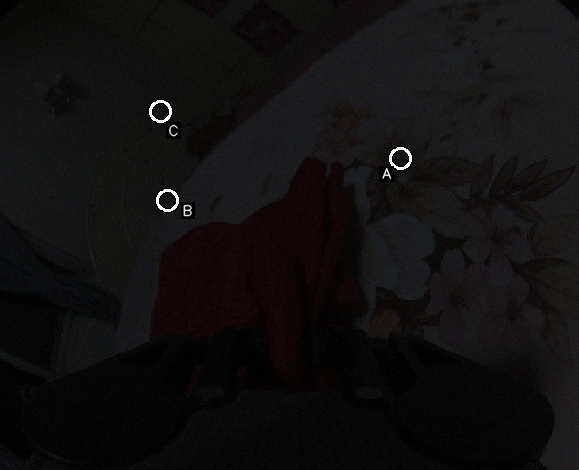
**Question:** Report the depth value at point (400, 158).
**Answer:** ~0.21 meters.

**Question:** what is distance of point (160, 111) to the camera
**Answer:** ~1.57 meters.

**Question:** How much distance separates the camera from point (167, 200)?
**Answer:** ~1.41 meters.

